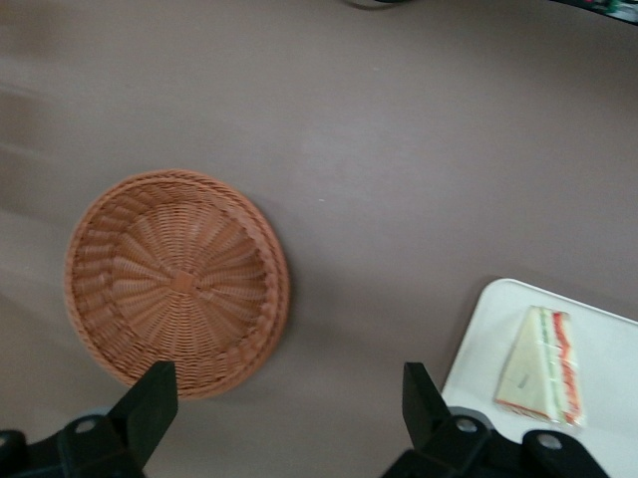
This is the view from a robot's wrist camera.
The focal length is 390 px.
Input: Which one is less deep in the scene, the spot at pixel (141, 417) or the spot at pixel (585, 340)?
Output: the spot at pixel (141, 417)
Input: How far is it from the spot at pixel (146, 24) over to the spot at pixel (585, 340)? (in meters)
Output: 0.719 m
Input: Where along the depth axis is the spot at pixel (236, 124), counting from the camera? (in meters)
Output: 0.514 m
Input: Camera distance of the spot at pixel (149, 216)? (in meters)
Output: 0.519 m
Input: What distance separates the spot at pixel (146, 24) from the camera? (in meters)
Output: 0.511 m
